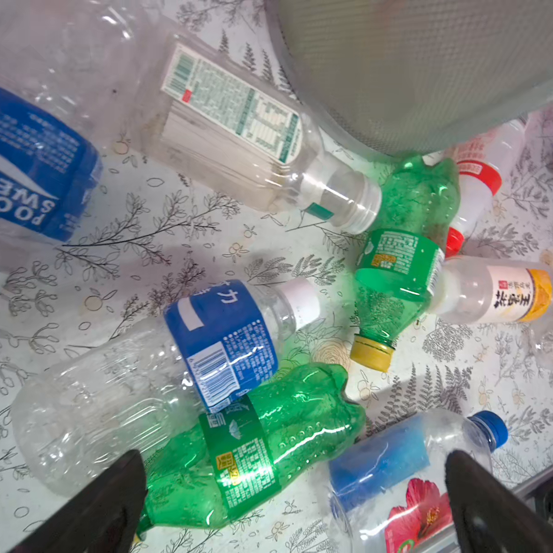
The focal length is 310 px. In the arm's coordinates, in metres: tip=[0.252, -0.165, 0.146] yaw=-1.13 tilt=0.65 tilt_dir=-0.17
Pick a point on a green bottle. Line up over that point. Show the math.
Green bottle: pixel (401, 260)
Going straight down, the gripper lands at: (234, 397)
Error right in the picture ≈ 0.117 m
Error up in the picture ≈ 0.076 m
Picture right, in the arm's axes = (cos(yaw), sin(yaw)) = (cos(-1.13), sin(-1.13)) = (0.427, -0.904)
Picture up, in the arm's axes = (-sin(yaw), cos(yaw)) = (0.904, 0.427)
Move = error right * picture right + error up * picture up = 0.117 * (0.427, -0.904) + 0.076 * (0.904, 0.427) = (0.119, -0.073) m
Goal = tip + move = (0.252, -0.165) + (0.119, -0.073) = (0.371, -0.238) m
Distance to move = sqrt(0.119^2 + (-0.073)^2) = 0.140 m
Already lined up (within 0.02 m)? 0.140 >= 0.02, so no
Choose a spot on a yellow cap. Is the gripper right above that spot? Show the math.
Yellow cap: pixel (370, 354)
Going straight down, the gripper lands at: (234, 397)
Error right in the picture ≈ 0.103 m
Error up in the picture ≈ 0.014 m
Picture right, in the arm's axes = (cos(yaw), sin(yaw)) = (cos(-1.13), sin(-1.13)) = (0.427, -0.904)
Picture up, in the arm's axes = (-sin(yaw), cos(yaw)) = (0.904, 0.427)
Move = error right * picture right + error up * picture up = 0.103 * (0.427, -0.904) + 0.014 * (0.904, 0.427) = (0.057, -0.087) m
Goal = tip + move = (0.252, -0.165) + (0.057, -0.087) = (0.309, -0.252) m
Distance to move = sqrt(0.057^2 + (-0.087)^2) = 0.104 m
Lined up (within 0.02 m)? 0.104 >= 0.02, so no
